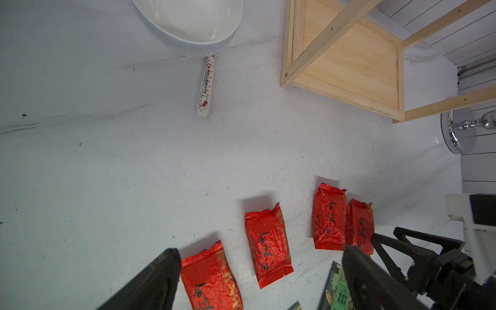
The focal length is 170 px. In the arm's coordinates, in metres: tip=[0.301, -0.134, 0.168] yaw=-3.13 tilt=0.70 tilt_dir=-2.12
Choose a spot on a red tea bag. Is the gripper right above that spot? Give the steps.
Red tea bag: at (264, 223)
Spot straight below the gripper: (209, 208)
Error right in the picture ≈ 0.070 m
Error up in the picture ≈ -0.021 m
Picture right, in the arm's axes = (cos(yaw), sin(yaw)) = (cos(-3.13), sin(-3.13)) = (-1.000, -0.012)
Picture up, in the arm's axes = (-sin(yaw), cos(yaw)) = (0.012, -1.000)
Move = error right × picture right + error up × picture up = 0.070 × (-1.000, -0.012) + (-0.021) × (0.012, -1.000) = (-0.070, 0.020) m
Target = tip + move = (0.301, -0.134) + (-0.070, 0.020) = (0.231, -0.114) m
Distance to move = √((-0.070)² + 0.020²) = 0.073 m
Lined up (within 0.02 m)? 0.073 ≥ 0.02, so no
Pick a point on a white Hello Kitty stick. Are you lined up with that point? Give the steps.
White Hello Kitty stick: at (205, 93)
Spot straight below the gripper: (209, 208)
Error right in the picture ≈ -0.010 m
Error up in the picture ≈ 0.144 m
Picture right, in the arm's axes = (cos(yaw), sin(yaw)) = (cos(-3.13), sin(-3.13)) = (-1.000, -0.012)
Picture up, in the arm's axes = (-sin(yaw), cos(yaw)) = (0.012, -1.000)
Move = error right × picture right + error up × picture up = -0.010 × (-1.000, -0.012) + 0.144 × (0.012, -1.000) = (0.012, -0.144) m
Target = tip + move = (0.301, -0.134) + (0.012, -0.144) = (0.313, -0.278) m
Distance to move = √(0.012² + (-0.144)²) = 0.144 m
Lined up (within 0.02 m)? 0.144 ≥ 0.02, so no
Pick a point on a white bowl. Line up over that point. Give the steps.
White bowl: at (195, 25)
Spot straight below the gripper: (209, 208)
Error right in the picture ≈ -0.026 m
Error up in the picture ≈ 0.237 m
Picture right, in the arm's axes = (cos(yaw), sin(yaw)) = (cos(-3.13), sin(-3.13)) = (-1.000, -0.012)
Picture up, in the arm's axes = (-sin(yaw), cos(yaw)) = (0.012, -1.000)
Move = error right × picture right + error up × picture up = -0.026 × (-1.000, -0.012) + 0.237 × (0.012, -1.000) = (0.029, -0.237) m
Target = tip + move = (0.301, -0.134) + (0.029, -0.237) = (0.330, -0.371) m
Distance to move = √(0.029² + (-0.237)²) = 0.239 m
Already lined up (within 0.02 m)? 0.239 ≥ 0.02, so no
